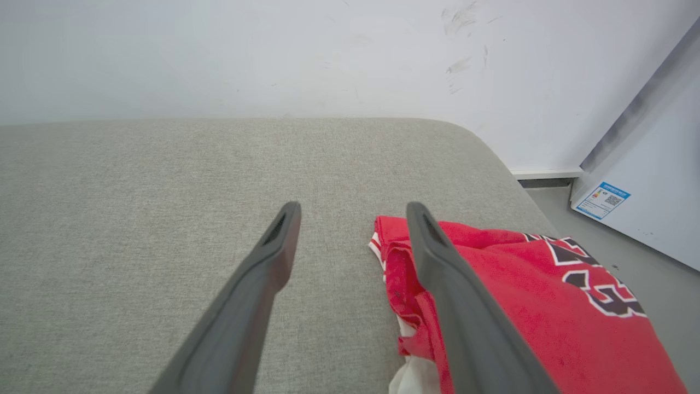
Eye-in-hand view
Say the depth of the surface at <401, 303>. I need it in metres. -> 0.184 m.
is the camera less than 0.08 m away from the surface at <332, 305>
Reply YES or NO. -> NO.
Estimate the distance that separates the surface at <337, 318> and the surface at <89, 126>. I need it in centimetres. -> 42.7 cm.
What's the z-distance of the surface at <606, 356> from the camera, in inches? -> 6.0 in.
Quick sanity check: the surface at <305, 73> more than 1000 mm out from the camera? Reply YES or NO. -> NO.
